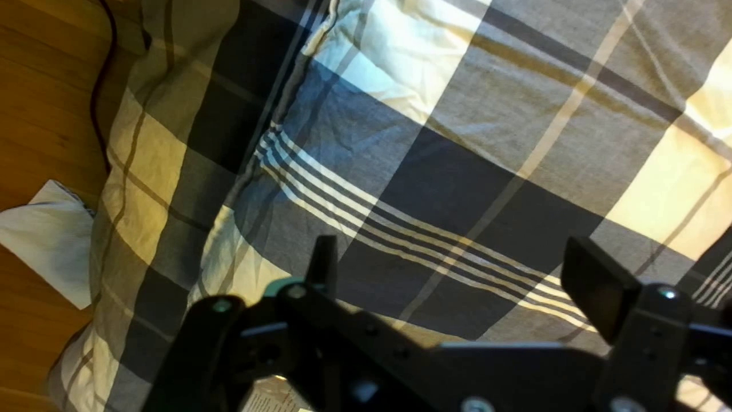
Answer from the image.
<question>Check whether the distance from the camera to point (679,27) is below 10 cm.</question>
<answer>No</answer>
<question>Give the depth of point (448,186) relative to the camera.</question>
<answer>29.1 cm from the camera.</answer>
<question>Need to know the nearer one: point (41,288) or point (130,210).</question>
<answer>Point (130,210) is closer.</answer>
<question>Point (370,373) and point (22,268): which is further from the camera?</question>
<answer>Point (22,268), it's more distant.</answer>
